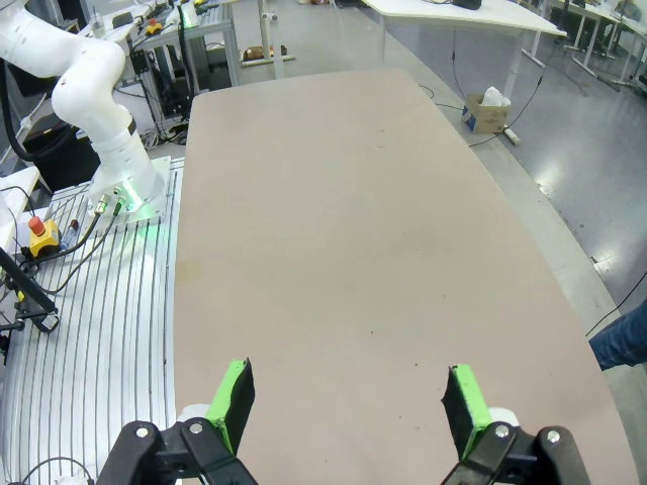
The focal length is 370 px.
What's the as-the-crow-flies distance from pixel (149, 150) to pixel (469, 217), in metres? Reply in plain English.
Around 2.33m.
Please report the distance between the lens and pixel (566, 238). (in metres) Reply in plain English.
Estimated at 1.72m.
depth from camera for pixel (329, 59)
(in metres) Reply in plain English.
Roughly 3.16m.
I want to know how far pixel (481, 295) is from the camera. (in metres) Reply in plain English.
Somewhere near 0.50m.
